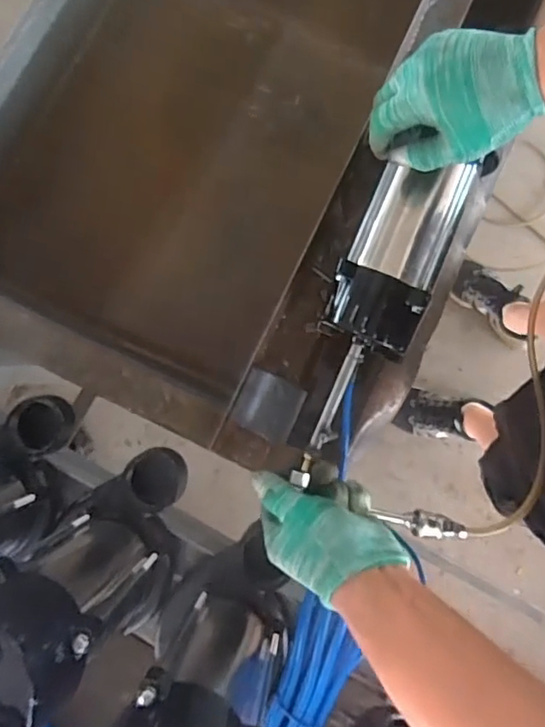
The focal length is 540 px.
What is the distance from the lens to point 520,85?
1.120 ft

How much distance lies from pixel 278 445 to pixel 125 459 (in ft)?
3.004

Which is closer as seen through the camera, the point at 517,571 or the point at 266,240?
the point at 266,240

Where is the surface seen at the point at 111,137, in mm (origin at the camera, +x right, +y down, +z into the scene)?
(-223, -317, 723)

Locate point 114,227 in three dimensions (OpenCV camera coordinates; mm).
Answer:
(-233, -208, 803)

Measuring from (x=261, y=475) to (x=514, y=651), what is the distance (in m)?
1.091

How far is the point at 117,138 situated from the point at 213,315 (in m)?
0.297

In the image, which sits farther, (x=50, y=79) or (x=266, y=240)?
(x=266, y=240)

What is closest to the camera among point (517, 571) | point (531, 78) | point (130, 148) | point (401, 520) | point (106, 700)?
point (531, 78)

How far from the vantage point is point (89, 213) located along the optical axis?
0.788 meters

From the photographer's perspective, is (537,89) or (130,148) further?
(130,148)

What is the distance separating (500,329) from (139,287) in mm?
828

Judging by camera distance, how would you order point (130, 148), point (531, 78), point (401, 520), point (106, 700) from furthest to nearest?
1. point (130, 148)
2. point (106, 700)
3. point (401, 520)
4. point (531, 78)

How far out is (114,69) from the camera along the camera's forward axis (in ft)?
2.257

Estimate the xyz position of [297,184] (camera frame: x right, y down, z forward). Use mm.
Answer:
(36, -261, 741)

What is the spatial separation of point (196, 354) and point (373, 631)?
54.0 centimetres

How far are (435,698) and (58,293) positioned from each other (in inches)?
27.59

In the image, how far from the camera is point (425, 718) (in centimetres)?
36.4

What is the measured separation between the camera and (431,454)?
1316 mm

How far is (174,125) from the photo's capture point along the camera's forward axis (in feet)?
2.340

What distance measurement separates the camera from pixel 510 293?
1.192 m

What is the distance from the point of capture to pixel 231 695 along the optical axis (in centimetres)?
52.9

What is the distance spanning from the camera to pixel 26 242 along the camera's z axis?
2.604 ft
